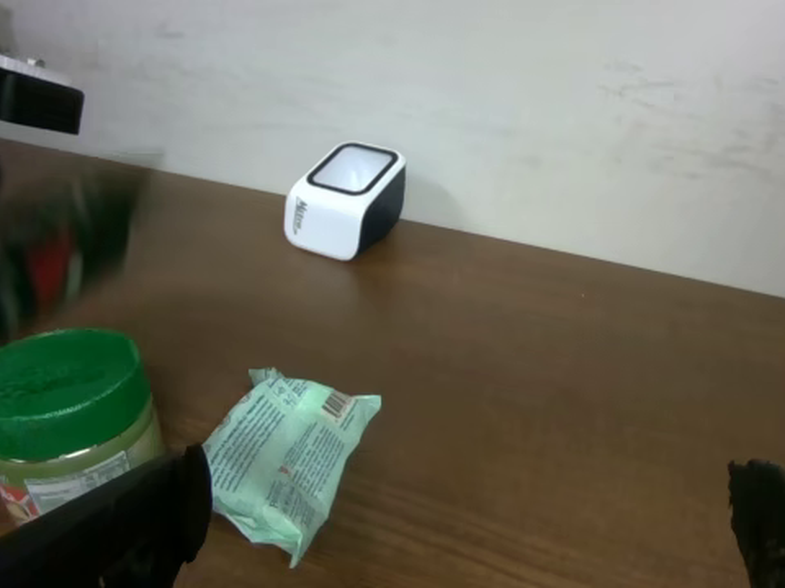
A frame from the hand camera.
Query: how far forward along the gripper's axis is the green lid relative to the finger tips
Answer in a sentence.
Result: The approach-axis offset between the TCP and the green lid is 0.099 m.
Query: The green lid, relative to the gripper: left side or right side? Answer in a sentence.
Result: Relative to the end effector, the green lid falls on the left.
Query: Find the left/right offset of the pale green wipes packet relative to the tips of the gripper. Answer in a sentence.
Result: To line the gripper up with the pale green wipes packet, it needs to move 0.093 m left.
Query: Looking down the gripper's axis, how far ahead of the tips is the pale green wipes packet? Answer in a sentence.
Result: Ignoring sideways offset, the pale green wipes packet is ahead of the fingertips along the gripper's axis by 0.141 m.
